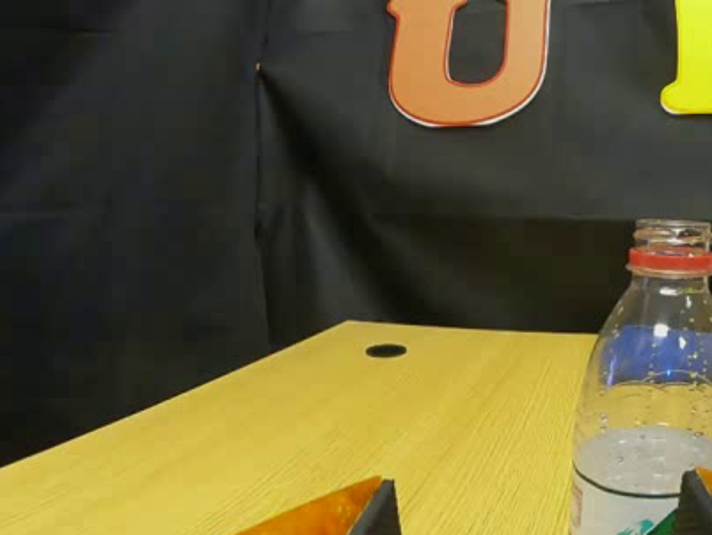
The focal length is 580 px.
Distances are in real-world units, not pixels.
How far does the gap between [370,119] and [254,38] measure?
0.989 ft

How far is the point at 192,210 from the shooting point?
0.88 metres

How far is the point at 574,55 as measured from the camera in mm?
670

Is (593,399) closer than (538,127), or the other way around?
(593,399)

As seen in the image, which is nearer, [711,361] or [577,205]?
[711,361]

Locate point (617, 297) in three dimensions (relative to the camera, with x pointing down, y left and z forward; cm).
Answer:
(4.6, -33.1, 66.9)

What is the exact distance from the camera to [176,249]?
86.7 cm

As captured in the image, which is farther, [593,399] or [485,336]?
[485,336]

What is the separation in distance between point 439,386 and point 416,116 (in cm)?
46.2

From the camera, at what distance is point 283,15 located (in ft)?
3.06

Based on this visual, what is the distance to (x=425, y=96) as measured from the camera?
31.35 inches

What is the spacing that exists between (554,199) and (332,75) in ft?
1.43

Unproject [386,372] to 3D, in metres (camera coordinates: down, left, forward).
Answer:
(0.128, -0.029, 0.608)

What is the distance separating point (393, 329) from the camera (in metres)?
0.79

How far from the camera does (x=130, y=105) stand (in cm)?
80.6

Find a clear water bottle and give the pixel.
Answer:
(650,454)

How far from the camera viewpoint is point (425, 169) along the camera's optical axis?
795 millimetres

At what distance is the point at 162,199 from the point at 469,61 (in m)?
0.52
